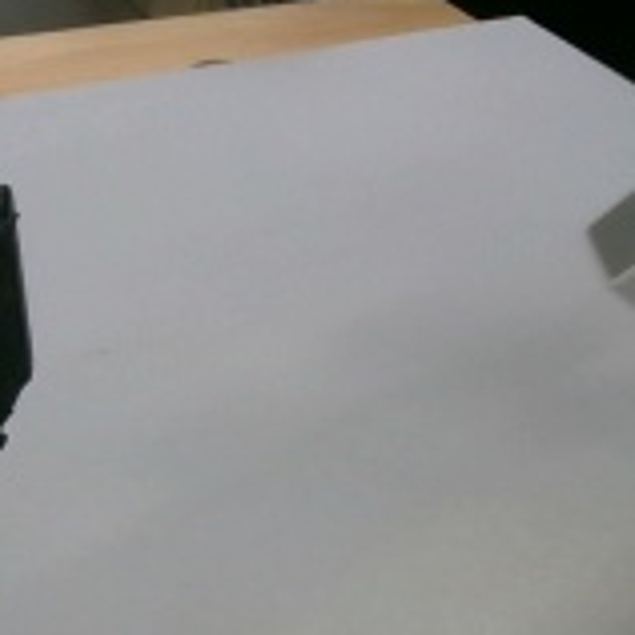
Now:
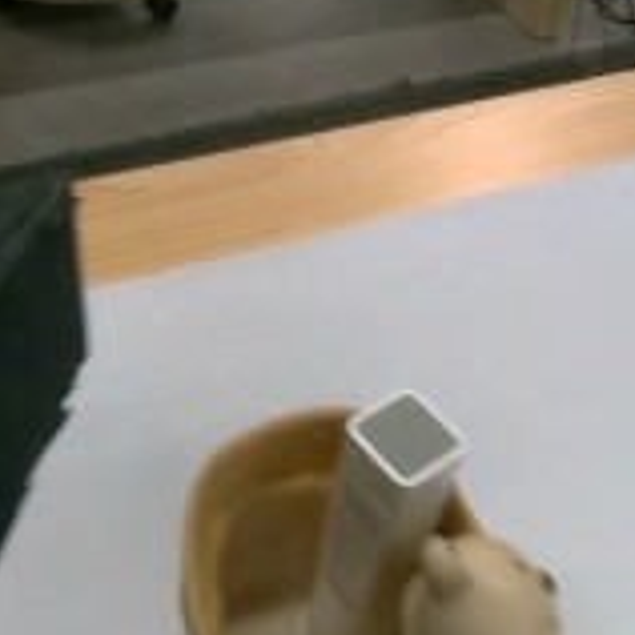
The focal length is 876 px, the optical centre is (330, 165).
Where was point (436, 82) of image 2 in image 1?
hidden
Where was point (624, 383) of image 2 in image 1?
out of view
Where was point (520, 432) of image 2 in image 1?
out of view
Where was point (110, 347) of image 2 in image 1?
out of view
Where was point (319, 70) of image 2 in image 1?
out of view
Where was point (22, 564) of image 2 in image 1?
out of view
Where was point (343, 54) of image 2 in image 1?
out of view
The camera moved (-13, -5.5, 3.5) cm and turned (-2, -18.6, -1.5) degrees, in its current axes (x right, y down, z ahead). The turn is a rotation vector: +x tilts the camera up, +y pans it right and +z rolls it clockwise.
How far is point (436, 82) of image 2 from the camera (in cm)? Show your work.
Match in image 1: hidden, so can't triangulate
Depth ≈ 164.5 cm
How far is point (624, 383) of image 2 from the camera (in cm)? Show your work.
Match in image 1: out of view, so can't triangulate
Depth ≈ 32.2 cm
